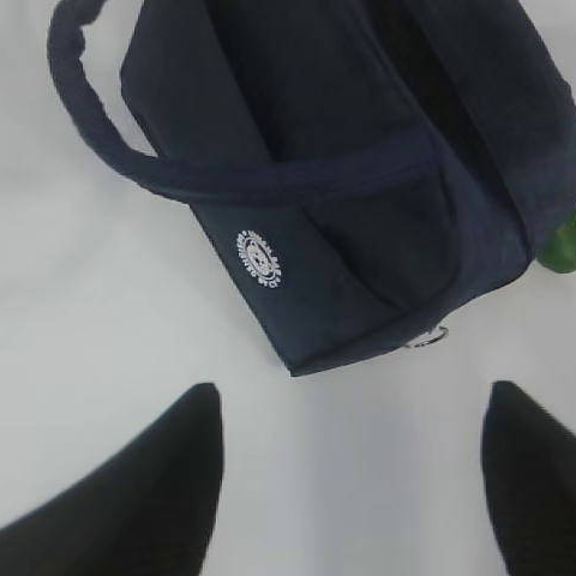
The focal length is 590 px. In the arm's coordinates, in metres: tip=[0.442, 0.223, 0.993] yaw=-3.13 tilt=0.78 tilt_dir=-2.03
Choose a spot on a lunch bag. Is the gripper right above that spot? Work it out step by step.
Lunch bag: pixel (343, 157)
Going straight down, the gripper lands at: (174, 451)
Error right in the image ≈ 0.016 m
Error up in the image ≈ 0.090 m
Image right, in the arm's axes = (cos(yaw), sin(yaw)) = (cos(-3.13), sin(-3.13)) = (-1.000, -0.012)
Image up, in the arm's axes = (-sin(yaw), cos(yaw)) = (0.012, -1.000)
Move = error right * image right + error up * image up = 0.016 * (-1.000, -0.012) + 0.090 * (0.012, -1.000) = (-0.015, -0.090) m
Goal = tip + move = (0.442, 0.223) + (-0.015, -0.090) = (0.427, 0.133) m
Length of the move = sqrt((-0.015)^2 + (-0.090)^2) = 0.091 m
Lined up (within 0.02 m)? 0.091 >= 0.02, so no
